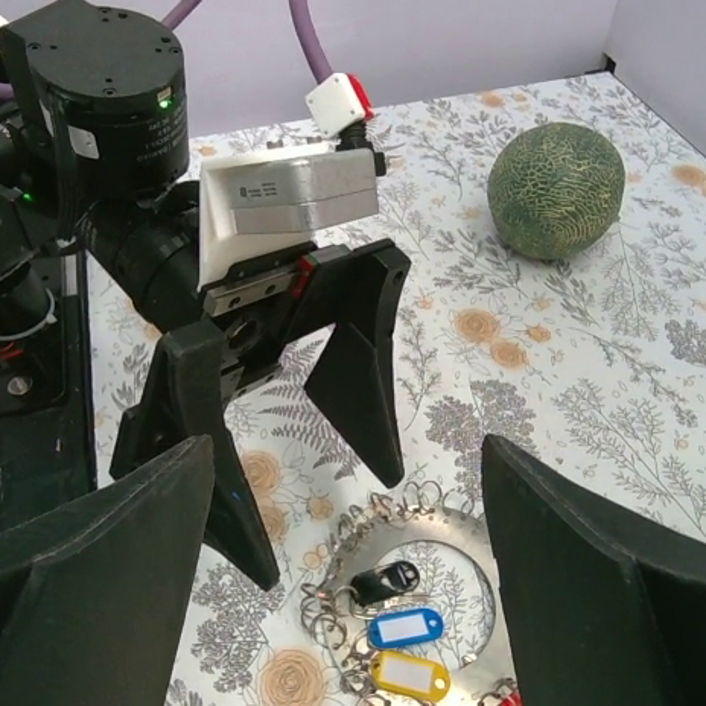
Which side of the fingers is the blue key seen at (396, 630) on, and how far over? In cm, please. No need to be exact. right: 3 cm
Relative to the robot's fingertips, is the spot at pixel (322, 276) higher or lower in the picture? higher
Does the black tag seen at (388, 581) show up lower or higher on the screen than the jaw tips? lower
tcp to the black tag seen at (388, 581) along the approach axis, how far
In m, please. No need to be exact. 0.07 m
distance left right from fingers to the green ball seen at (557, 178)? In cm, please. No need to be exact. right: 17 cm
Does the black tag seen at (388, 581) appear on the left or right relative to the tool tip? right
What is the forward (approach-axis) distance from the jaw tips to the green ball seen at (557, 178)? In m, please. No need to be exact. 0.36 m
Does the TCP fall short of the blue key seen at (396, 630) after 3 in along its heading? no
